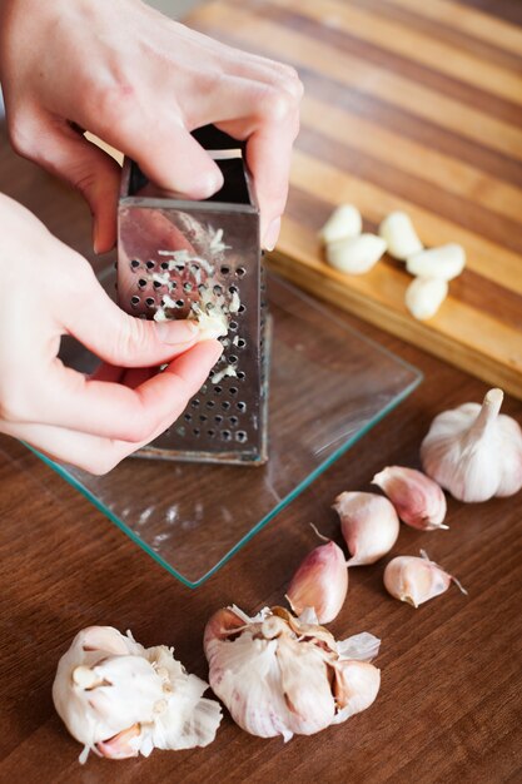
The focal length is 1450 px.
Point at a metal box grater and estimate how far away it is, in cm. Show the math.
Pixel: (203, 287)
Edges: (195, 132), (230, 462)
Span in pixels = sqrt((230 - 195)^2 + (462 - 132)^2) = 332 px
Physical span ≈ 13.0 cm
Distance = focal length * physical span / span in pixels = 1450 * 13.0 / 332 = 56.8 cm
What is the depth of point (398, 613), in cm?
58.2
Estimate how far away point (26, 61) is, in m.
0.586
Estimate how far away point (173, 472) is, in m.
0.632
